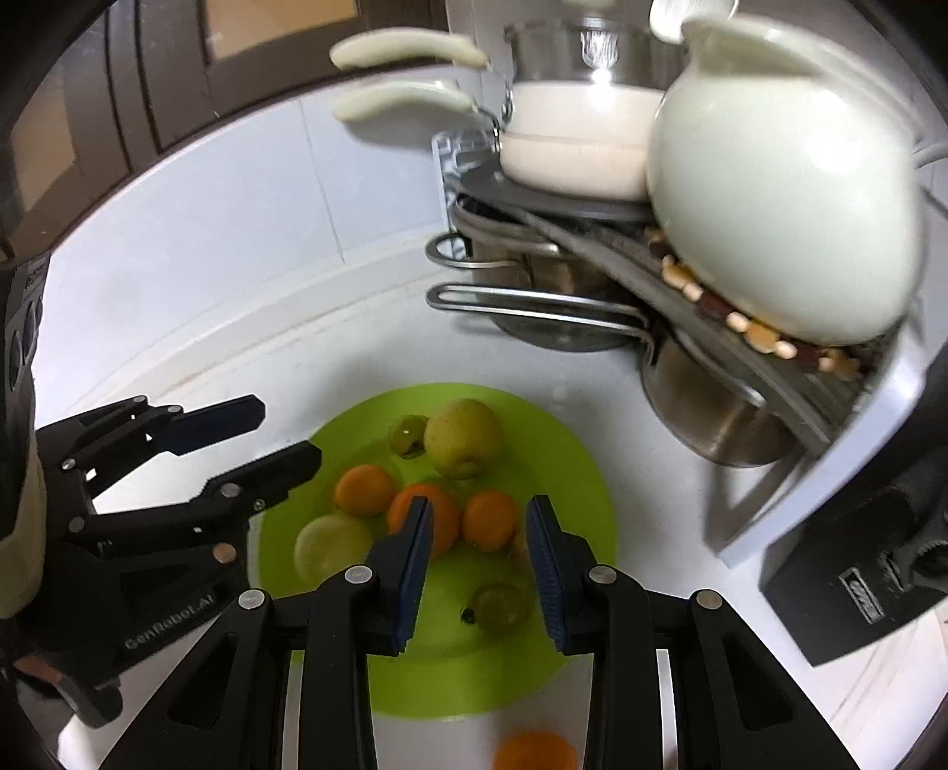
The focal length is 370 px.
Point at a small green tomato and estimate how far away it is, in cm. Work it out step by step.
Pixel: (406, 433)
Edge pixels: (404, 458), (410, 414)
Span in pixels = √((410 − 404)² + (458 − 414)²) = 44 px
Physical span ≈ 2.9 cm
Distance = focal length × physical span / span in pixels = 370 × 2.9 / 44 = 24.4 cm
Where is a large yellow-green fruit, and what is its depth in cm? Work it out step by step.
Pixel: (464, 438)
Edge pixels: (430, 463), (496, 416)
Span in pixels = √((496 − 430)² + (463 − 416)²) = 81 px
Physical span ≈ 4.8 cm
Distance = focal length × physical span / span in pixels = 370 × 4.8 / 81 = 21.9 cm
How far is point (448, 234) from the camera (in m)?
0.29
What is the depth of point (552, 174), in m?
0.21
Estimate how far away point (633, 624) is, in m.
0.06
